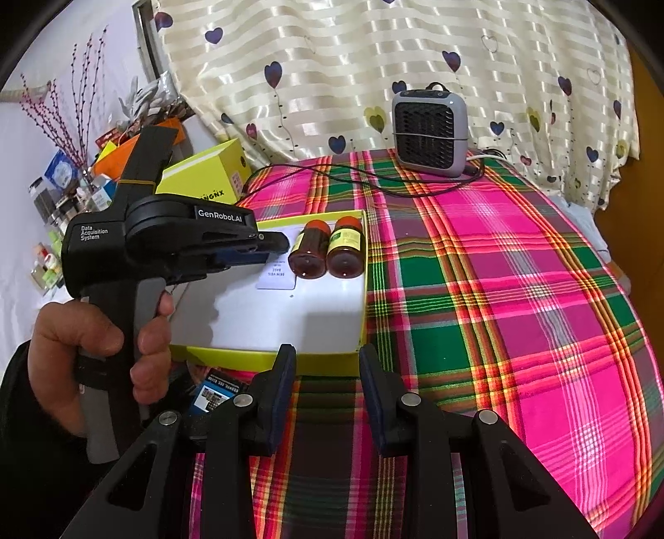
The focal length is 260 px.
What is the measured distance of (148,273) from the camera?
0.384 ft

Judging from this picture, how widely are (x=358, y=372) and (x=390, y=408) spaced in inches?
3.17

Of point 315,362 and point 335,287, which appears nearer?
point 315,362

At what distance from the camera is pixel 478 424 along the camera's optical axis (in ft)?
0.200

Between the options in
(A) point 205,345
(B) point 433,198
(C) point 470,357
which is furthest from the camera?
(B) point 433,198

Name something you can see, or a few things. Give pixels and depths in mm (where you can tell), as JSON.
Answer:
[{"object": "open shallow tray", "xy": [314, 360], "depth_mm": 148}, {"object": "cream satin curtain", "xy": [373, 54]}, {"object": "glossy plaid cloth", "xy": [519, 291], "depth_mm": 174}, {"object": "small grey heater", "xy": [430, 131], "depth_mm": 297}]

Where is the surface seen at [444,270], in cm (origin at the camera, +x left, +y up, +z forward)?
(-9.9, 1.2, 20.8)

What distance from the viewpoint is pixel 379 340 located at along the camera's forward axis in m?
0.176

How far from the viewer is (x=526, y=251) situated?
0.202 m

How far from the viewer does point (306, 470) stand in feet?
0.398

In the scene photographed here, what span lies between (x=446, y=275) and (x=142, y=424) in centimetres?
24.7

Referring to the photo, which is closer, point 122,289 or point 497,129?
point 122,289

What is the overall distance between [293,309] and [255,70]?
0.565m

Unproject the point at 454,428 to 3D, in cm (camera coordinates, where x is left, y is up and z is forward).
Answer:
(-4.0, -4.6, 6.6)

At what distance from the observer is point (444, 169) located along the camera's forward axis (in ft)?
1.052

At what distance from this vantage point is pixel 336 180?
0.387m

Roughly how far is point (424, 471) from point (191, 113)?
865mm

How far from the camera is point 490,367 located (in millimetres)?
140
